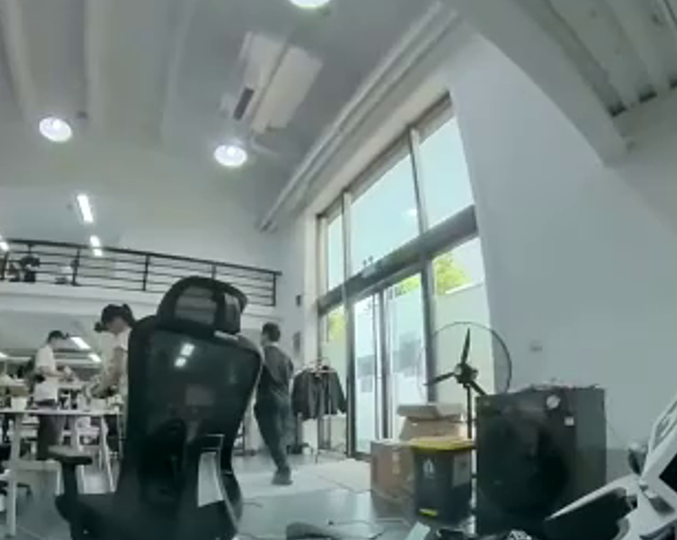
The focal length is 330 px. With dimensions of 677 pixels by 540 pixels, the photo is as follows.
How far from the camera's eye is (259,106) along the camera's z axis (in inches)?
212.13

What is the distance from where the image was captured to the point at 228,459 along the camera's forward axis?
37.69 inches

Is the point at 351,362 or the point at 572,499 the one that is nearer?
the point at 572,499

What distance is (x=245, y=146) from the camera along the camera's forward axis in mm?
6052

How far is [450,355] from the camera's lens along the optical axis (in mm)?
3496

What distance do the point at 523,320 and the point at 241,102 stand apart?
4470 mm

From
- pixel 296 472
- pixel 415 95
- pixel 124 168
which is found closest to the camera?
pixel 296 472

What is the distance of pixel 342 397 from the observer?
4938 mm

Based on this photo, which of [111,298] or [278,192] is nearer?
[111,298]

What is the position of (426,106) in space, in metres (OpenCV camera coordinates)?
(1.221, -2.359, 4.774)

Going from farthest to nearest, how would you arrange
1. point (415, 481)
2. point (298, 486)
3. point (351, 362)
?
point (351, 362) > point (298, 486) > point (415, 481)

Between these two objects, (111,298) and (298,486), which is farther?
(111,298)

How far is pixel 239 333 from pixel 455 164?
12.783ft

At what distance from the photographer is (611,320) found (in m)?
1.956

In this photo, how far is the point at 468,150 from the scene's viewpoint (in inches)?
137.25

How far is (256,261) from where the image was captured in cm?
711.0

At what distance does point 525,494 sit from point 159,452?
5.801 ft

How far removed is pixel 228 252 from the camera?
6788 mm

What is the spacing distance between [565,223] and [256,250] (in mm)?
5886

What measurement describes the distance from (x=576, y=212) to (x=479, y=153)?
1.275 m

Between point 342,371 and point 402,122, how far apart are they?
3.931 m

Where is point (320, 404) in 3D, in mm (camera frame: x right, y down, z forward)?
(-267, 2004, 4716)

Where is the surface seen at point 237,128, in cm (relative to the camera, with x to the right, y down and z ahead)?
(-177.1, -260.5, 604.8)
